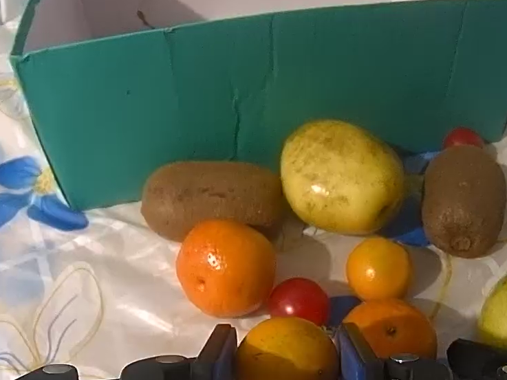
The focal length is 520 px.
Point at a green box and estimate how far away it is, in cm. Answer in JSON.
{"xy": [195, 32], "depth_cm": 21.9}
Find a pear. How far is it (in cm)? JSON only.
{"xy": [340, 178], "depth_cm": 23.7}
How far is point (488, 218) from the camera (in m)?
0.243
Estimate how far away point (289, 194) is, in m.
0.253
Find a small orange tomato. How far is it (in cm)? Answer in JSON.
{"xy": [378, 265], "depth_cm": 23.0}
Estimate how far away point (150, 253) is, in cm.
26.6
